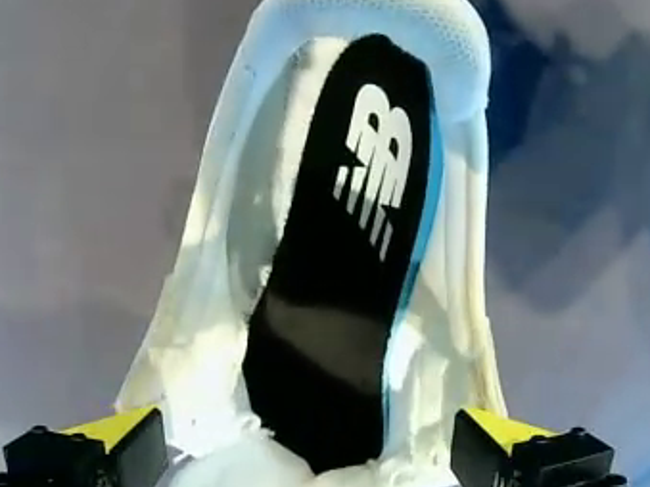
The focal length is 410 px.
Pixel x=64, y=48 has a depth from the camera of 6 in.
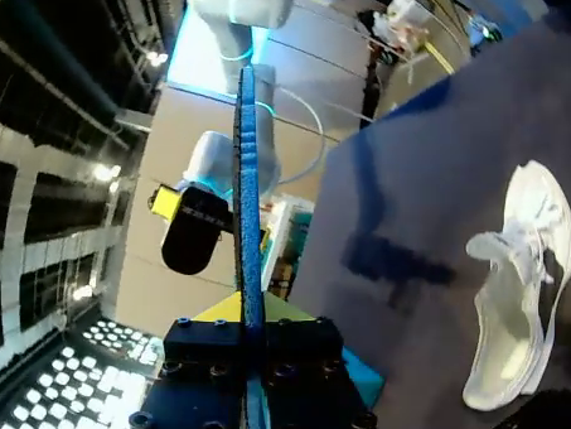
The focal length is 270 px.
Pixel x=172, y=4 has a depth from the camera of 172 in.
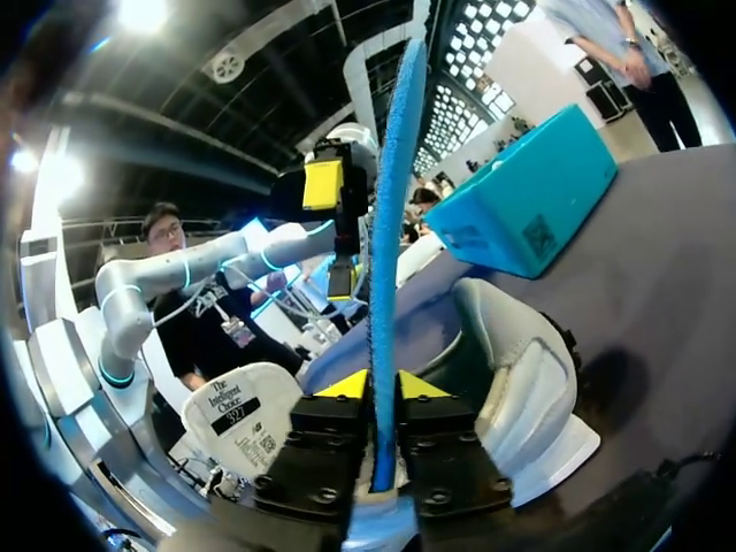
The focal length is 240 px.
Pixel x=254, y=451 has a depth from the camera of 4 in.
